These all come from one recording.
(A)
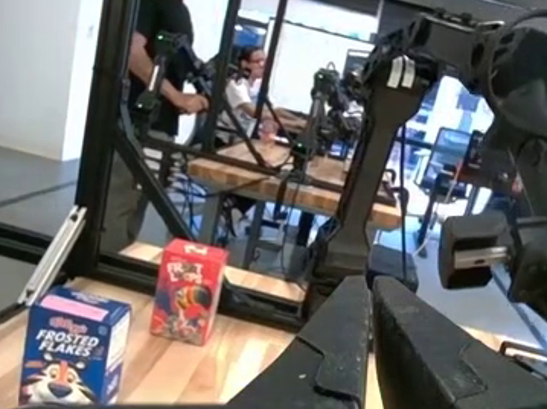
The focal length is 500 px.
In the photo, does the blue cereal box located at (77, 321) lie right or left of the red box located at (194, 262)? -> Left
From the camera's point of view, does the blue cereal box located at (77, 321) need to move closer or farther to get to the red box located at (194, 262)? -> Farther
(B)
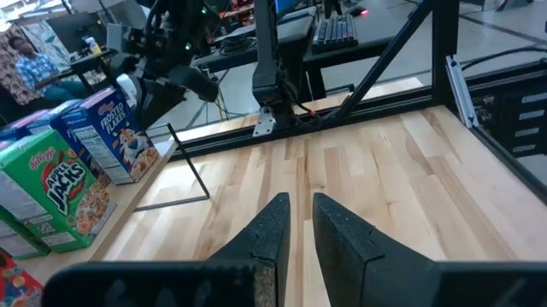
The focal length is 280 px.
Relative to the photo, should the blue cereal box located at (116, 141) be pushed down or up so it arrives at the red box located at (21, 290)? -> Down
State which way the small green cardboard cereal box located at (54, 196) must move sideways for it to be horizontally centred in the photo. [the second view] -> Right
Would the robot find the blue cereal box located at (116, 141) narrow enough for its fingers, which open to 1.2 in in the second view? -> Nope
